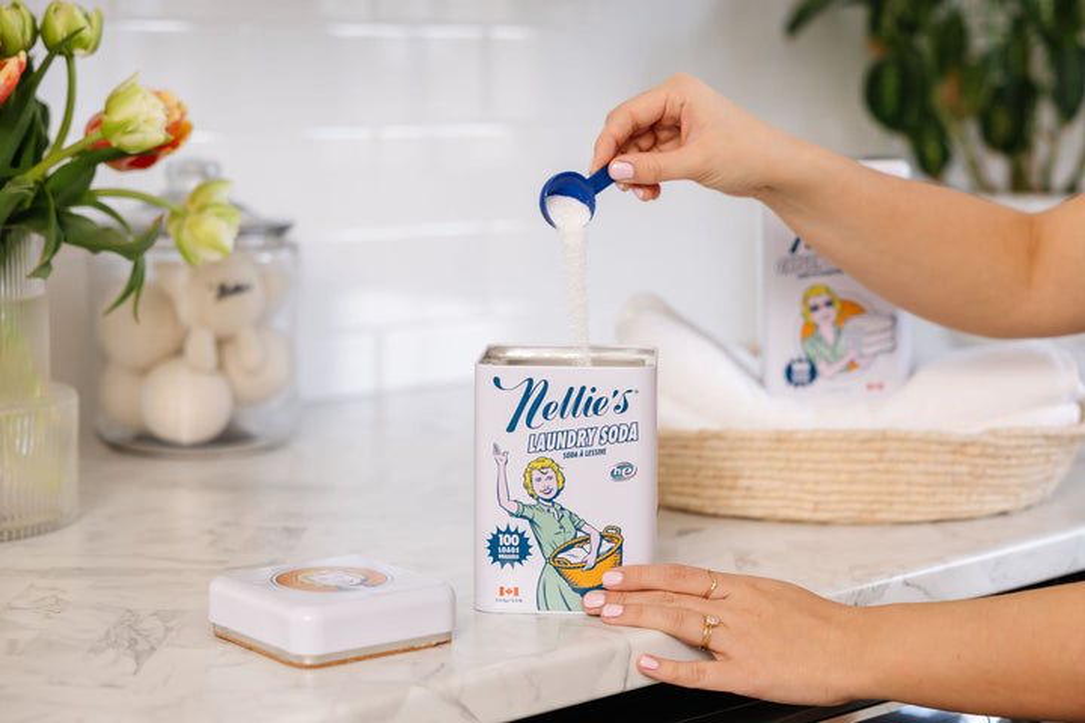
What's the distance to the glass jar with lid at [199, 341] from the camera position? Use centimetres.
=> 175.2 centimetres.
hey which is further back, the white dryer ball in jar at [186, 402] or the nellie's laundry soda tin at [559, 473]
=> The white dryer ball in jar is further.
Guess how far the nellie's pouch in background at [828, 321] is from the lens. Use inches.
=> It's about 63.5 inches away.
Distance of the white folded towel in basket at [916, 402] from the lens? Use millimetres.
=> It's about 1595 millimetres away.
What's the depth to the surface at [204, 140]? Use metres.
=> The surface at [204, 140] sits about 1.913 metres away.
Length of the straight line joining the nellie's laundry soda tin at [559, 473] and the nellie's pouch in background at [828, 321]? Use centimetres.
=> Just about 35.1 centimetres.
